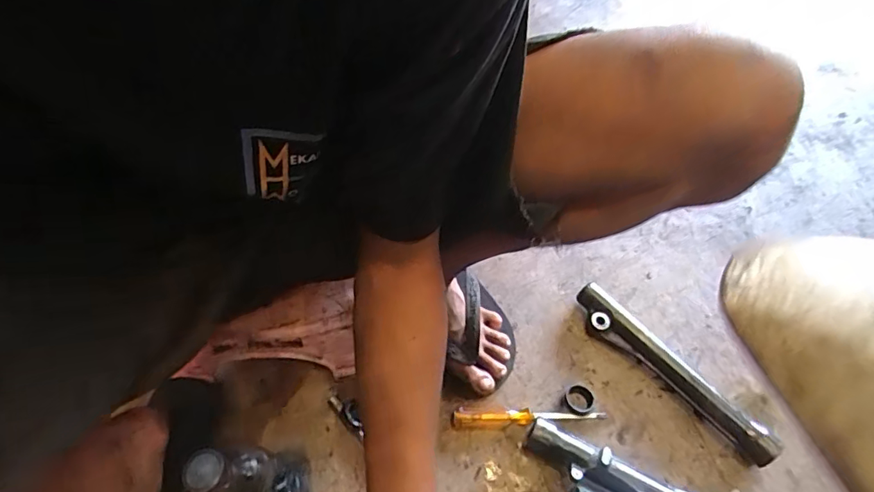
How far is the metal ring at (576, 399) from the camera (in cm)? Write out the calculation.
Edge pixels: (563, 399), (594, 399)
Real size ≈ 3.9 cm
Size in pixels = 594 − 563 = 31 px
Focal length ≈ 510 px
Distance from the camera = focal length × real size / size in pixels = 510 × 3.9 / 31 = 64.2 cm
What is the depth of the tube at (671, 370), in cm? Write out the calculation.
Edge pixels: (577, 295), (772, 460)
Real size ≈ 32.8 cm
Size in pixels = √((772 − 577)² + (460 − 295)²) = 255 px
Distance from the camera = focal length × real size / size in pixels = 510 × 32.8 / 255 = 65.6 cm
